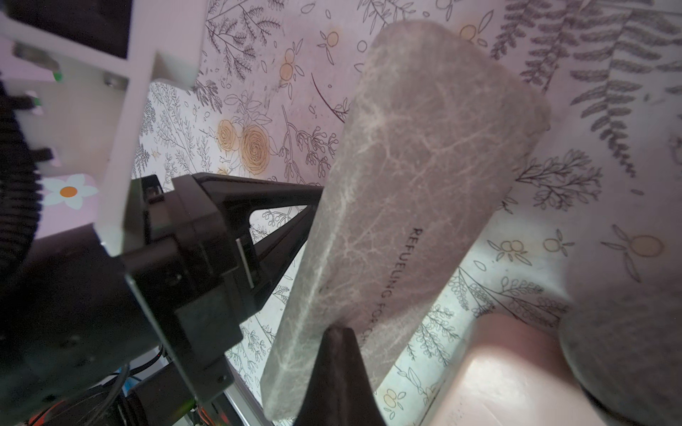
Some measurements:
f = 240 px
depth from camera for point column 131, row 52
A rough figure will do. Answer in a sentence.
From the viewpoint of this photo, point column 131, row 52 is 0.07 m away.

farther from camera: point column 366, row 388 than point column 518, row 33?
No.

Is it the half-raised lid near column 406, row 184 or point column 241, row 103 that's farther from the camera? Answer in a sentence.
Between the half-raised lid near column 406, row 184 and point column 241, row 103, the object deeper in the scene is point column 241, row 103.

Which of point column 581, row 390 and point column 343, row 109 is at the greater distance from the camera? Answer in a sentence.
Comparing point column 343, row 109 and point column 581, row 390, the more distant object is point column 343, row 109.

